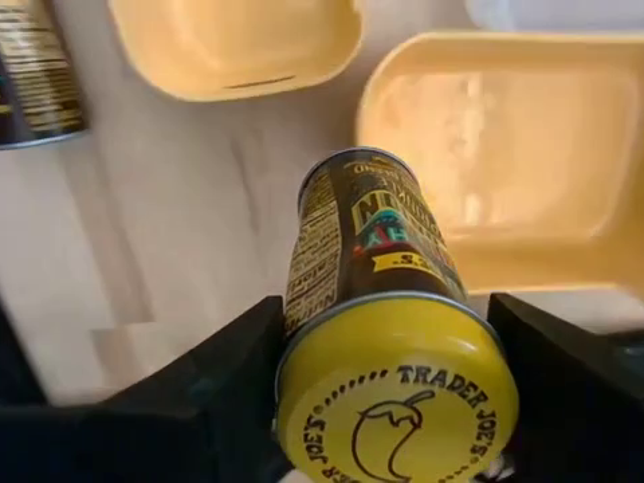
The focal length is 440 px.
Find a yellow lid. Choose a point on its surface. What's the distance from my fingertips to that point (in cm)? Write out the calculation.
Where the fingertips would meet: pixel (390, 315), depth: about 10.9 cm
Yellow lid: pixel (399, 391), depth: about 7.7 cm
Ahead = object depth - fingertip depth = 7.7 - 10.9 = -3.2 cm
Right of the fingertips: about -0.2 cm
Down from the fingertips: about 0.8 cm
Distance = sqrt(ahead^2 + right^2 + down^2) = sqrt((-3.2)^2 + (-0.2)^2 + 0.8^2) = 3.3 cm
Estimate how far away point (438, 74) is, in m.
0.25
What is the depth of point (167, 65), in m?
0.21
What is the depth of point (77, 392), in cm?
32.4
